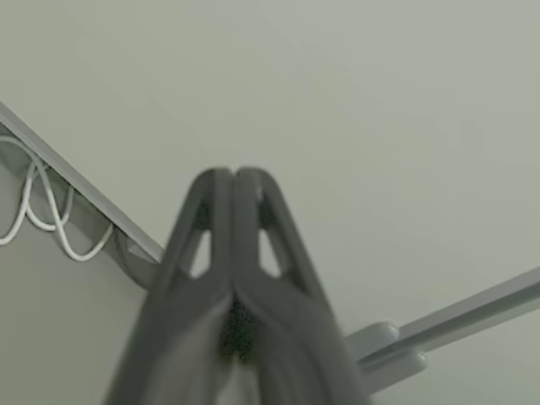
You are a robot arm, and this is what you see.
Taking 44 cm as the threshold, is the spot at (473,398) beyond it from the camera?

yes

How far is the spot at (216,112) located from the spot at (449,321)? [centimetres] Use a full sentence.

The spot at (449,321) lies at a distance from the spot at (216,112) of about 44.9 cm.

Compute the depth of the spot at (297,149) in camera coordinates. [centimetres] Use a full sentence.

From where the picture was taken, the spot at (297,149) is about 75.8 cm away.

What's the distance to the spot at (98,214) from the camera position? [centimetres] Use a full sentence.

The camera is separated from the spot at (98,214) by 90.9 cm.

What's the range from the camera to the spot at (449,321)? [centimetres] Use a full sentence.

The distance between the lens and the spot at (449,321) is 94.1 cm.

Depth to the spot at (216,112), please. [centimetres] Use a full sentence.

From where the picture was taken, the spot at (216,112) is about 72.9 cm away.

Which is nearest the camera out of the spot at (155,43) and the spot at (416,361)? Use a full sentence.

Comparing the spot at (155,43) and the spot at (416,361), the smaller distance from the camera belongs to the spot at (155,43).

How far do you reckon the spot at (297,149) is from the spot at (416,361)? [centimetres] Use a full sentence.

The real-world distance between the spot at (297,149) and the spot at (416,361) is approximately 40.7 cm.

